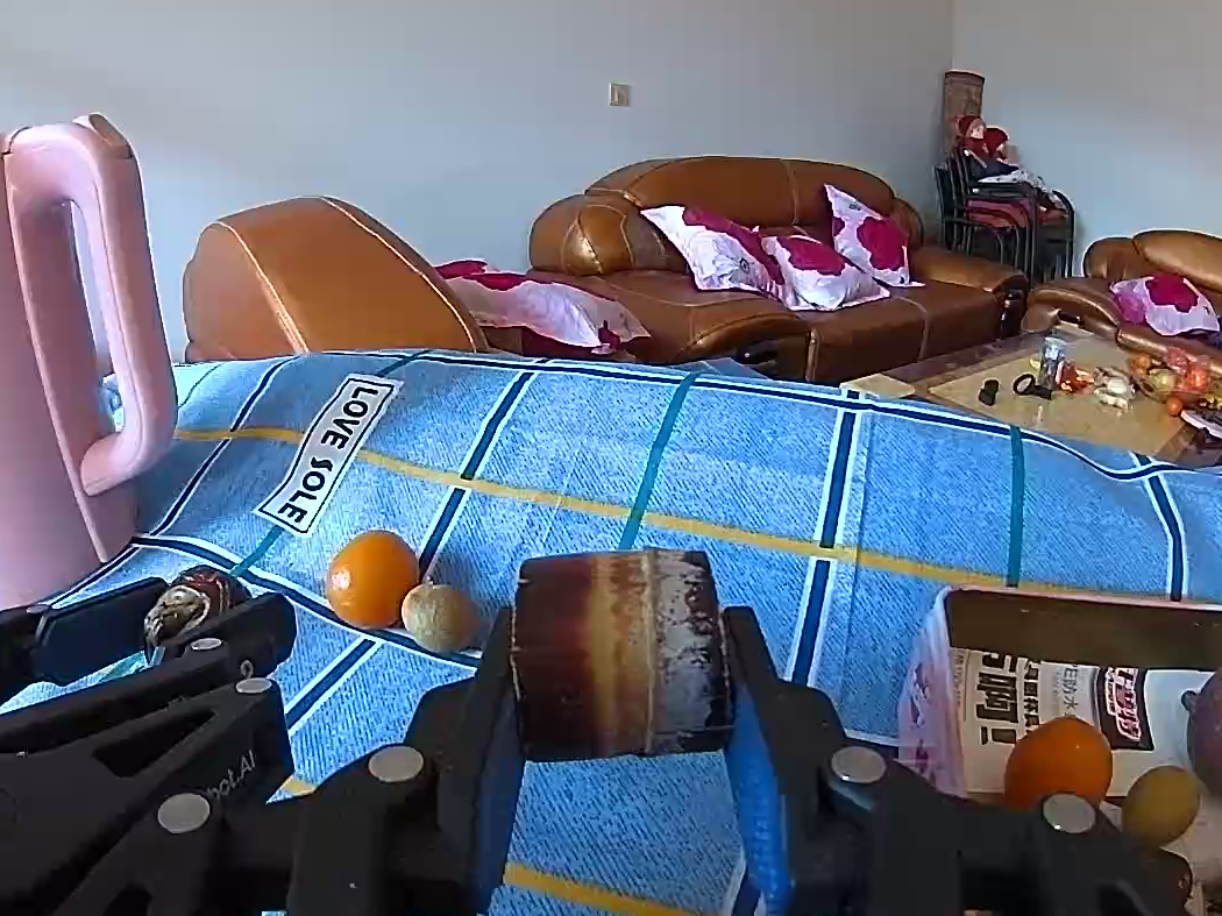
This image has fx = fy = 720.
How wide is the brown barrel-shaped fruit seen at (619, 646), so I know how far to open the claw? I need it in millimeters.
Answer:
I'd put it at 31 millimeters.
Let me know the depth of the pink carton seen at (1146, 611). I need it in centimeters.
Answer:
The depth is 20.0 centimeters.
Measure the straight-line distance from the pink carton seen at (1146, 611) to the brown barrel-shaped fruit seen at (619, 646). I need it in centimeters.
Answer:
It comes to 21.6 centimeters.
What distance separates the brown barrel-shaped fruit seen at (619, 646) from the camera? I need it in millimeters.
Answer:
102 millimeters, roughly.
